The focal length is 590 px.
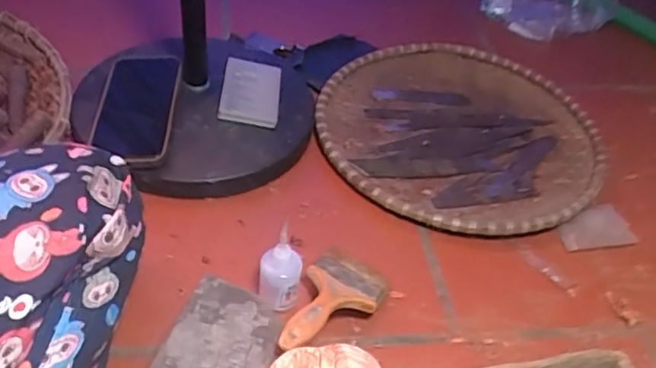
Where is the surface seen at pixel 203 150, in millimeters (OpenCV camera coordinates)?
(-128, -34, 609)

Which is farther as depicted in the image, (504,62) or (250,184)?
(504,62)

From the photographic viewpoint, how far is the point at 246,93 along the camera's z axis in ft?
2.10

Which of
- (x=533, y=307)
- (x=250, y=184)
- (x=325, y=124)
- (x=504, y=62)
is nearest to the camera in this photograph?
(x=533, y=307)

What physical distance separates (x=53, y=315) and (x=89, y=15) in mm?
708

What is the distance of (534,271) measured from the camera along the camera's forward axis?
1.899ft

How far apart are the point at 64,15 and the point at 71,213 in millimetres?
683

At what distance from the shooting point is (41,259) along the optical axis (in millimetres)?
370

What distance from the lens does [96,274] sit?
1.320ft

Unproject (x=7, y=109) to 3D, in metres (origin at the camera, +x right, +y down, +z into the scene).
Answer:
(-0.349, -0.081, 0.647)

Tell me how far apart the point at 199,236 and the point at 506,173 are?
0.34 m

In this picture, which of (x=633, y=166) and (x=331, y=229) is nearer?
(x=331, y=229)

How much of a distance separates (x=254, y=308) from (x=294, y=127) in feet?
0.82

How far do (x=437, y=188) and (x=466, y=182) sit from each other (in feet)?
0.11

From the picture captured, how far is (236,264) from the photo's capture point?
546mm

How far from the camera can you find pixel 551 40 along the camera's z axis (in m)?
0.89

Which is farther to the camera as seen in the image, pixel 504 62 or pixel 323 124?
pixel 504 62

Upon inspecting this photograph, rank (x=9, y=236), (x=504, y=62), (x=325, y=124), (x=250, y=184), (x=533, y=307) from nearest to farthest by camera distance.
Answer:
1. (x=9, y=236)
2. (x=533, y=307)
3. (x=250, y=184)
4. (x=325, y=124)
5. (x=504, y=62)

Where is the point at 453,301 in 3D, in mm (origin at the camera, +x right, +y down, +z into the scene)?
(116, 109, 548)

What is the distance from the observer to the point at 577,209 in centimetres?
62.2

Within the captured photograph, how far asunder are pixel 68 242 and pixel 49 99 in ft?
1.14

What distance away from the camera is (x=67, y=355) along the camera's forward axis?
0.38m

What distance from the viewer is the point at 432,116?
0.74 metres
